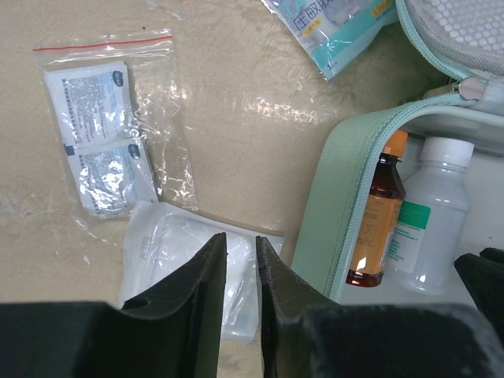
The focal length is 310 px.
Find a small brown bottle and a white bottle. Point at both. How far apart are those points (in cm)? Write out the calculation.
Small brown bottle: at (387, 193), depth ≈ 18.1 cm
White bottle: at (436, 206), depth ≈ 18.6 cm
Difference across the image ≈ 3.4 cm
Depth difference = 18.6 - 18.1 = 0.5 cm
Straight-line distance = sqrt(difference across the image^2 + depth difference^2) = sqrt(3.4^2 + 0.5^2) = 3.4 cm
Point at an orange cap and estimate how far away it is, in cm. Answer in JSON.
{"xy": [394, 147], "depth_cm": 18.6}
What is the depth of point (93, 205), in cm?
20.9
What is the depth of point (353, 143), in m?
0.166
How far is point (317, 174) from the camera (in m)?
0.210
